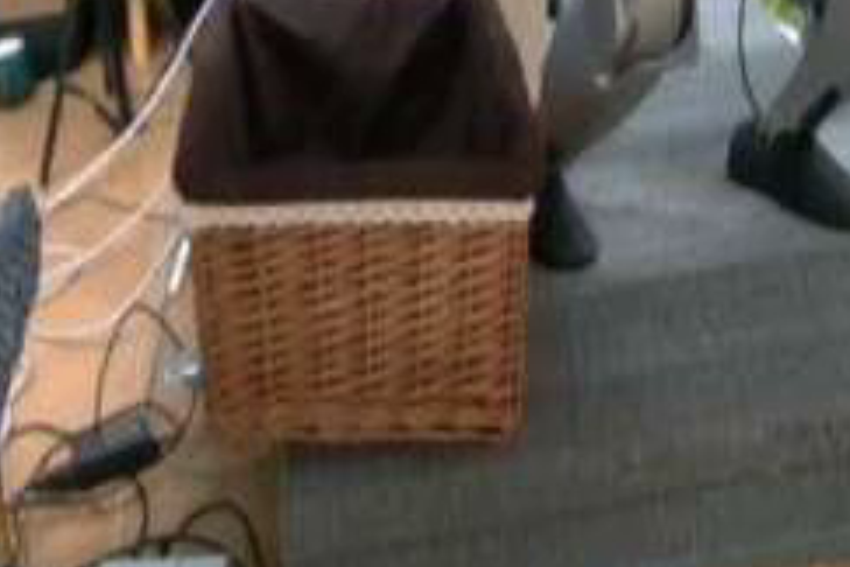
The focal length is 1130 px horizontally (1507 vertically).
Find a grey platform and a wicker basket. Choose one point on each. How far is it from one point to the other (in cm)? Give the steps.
Grey platform: at (771, 390), depth ≈ 105.0 cm
Wicker basket: at (358, 320), depth ≈ 99.2 cm
Gap across the image ≈ 38.6 cm
Depth gap = 105.0 - 99.2 = 5.8 cm
Distance = √(gap across the image² + depth gap²) = √(38.6² + 5.8²) = 39.0 cm
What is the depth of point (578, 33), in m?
1.129
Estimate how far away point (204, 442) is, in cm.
130.2
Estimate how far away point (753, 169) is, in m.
1.346
